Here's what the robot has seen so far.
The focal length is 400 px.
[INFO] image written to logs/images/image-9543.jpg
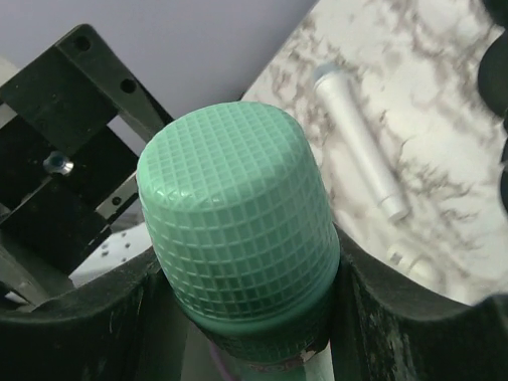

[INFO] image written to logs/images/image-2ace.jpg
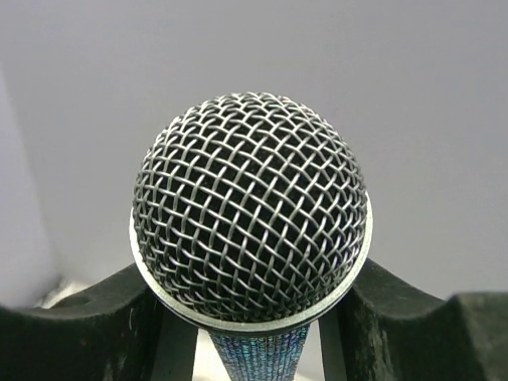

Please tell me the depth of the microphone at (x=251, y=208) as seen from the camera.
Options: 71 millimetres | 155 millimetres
71 millimetres
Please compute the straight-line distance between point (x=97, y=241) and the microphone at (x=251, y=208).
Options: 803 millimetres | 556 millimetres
803 millimetres
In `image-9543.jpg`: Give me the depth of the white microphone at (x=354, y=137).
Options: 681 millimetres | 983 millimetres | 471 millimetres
471 millimetres
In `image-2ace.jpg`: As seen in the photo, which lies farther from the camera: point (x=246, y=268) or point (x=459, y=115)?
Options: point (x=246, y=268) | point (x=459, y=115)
point (x=459, y=115)
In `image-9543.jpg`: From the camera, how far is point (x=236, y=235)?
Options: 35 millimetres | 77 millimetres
77 millimetres
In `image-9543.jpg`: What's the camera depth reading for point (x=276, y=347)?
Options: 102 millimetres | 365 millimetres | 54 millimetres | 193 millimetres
102 millimetres
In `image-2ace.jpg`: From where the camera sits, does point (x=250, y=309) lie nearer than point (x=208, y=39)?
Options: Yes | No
Yes
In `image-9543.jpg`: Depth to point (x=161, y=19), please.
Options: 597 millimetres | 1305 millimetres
597 millimetres
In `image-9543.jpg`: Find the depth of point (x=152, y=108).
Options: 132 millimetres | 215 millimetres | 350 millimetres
215 millimetres
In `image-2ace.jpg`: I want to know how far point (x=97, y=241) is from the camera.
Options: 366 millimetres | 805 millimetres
805 millimetres
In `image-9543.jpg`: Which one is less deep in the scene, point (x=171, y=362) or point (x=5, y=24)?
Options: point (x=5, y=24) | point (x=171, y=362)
point (x=171, y=362)
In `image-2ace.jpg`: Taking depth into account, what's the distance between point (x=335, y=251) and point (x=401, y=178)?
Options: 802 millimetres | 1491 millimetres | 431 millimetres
431 millimetres
